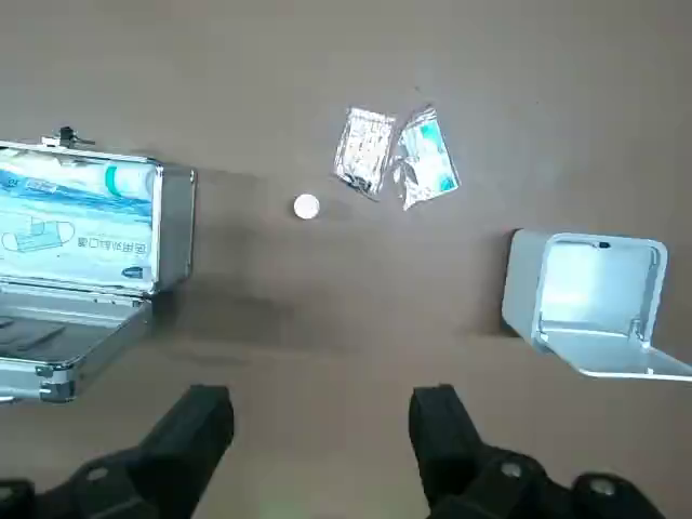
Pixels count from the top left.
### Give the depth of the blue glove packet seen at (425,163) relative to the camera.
approx. 58 centimetres

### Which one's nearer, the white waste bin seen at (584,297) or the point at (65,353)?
the point at (65,353)

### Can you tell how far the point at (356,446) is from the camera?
approx. 65 centimetres

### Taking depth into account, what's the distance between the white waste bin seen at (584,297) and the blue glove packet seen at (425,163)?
approx. 30 centimetres

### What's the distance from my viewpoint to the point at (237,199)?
approx. 59 centimetres

